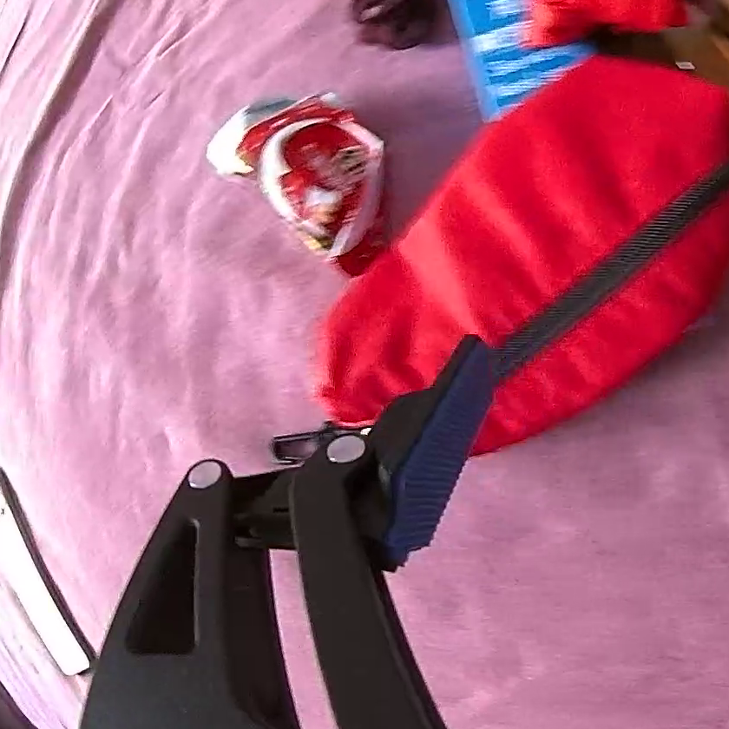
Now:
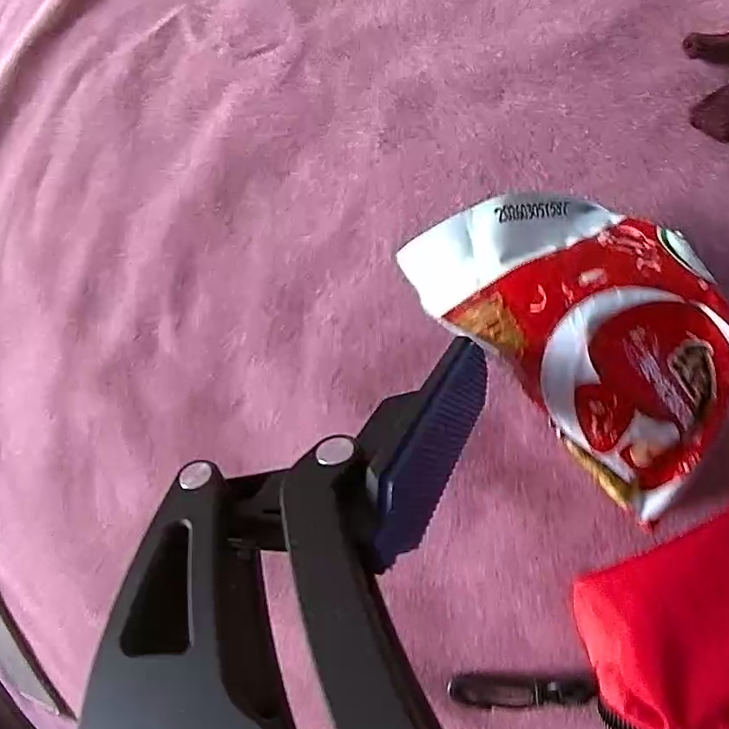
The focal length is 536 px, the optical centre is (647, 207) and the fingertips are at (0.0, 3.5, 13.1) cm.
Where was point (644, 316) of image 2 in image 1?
[309, 136]
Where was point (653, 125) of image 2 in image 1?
[342, 53]
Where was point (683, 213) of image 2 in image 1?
[359, 94]
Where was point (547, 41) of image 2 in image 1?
[286, 33]
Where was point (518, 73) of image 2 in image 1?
[272, 55]
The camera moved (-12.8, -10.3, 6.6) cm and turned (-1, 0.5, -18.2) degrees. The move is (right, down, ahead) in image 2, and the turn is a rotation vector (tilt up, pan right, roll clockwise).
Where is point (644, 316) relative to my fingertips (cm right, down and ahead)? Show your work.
Match in image 1: (309, 136)
Lens distortion: too large to triangulate
Estimated depth: about 12.4 cm
Right of the camera = (x - centre x) * depth / focal length = (644 - 647) * 12.4 / 536 = -0.1 cm
Down from the camera = (y - centre y) * depth / focal length = (316 - 207) * 12.4 / 536 = 2.5 cm
From the fingertips = (right, down, depth) - fingertips = (-0.1, 2.5, 12.4) - (0.0, 3.5, 13.1) = (-0.1, -1.0, -0.7) cm
If I closed now, would that point be between the fingertips? maybe
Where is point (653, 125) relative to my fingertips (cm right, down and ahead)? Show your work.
Match in image 1: (342, 53)
Lens distortion: too large to triangulate
Estimated depth: about 16.6 cm
Right of the camera = (x - centre x) * depth / focal length = (653 - 647) * 16.6 / 536 = 0.2 cm
Down from the camera = (y - centre y) * depth / focal length = (125 - 207) * 16.6 / 536 = -2.5 cm
From the fingertips = (right, down, depth) - fingertips = (0.2, -2.5, 16.6) - (0.0, 3.5, 13.1) = (0.2, -6.0, 3.5) cm
If I closed now, would that point be between the fingertips? no
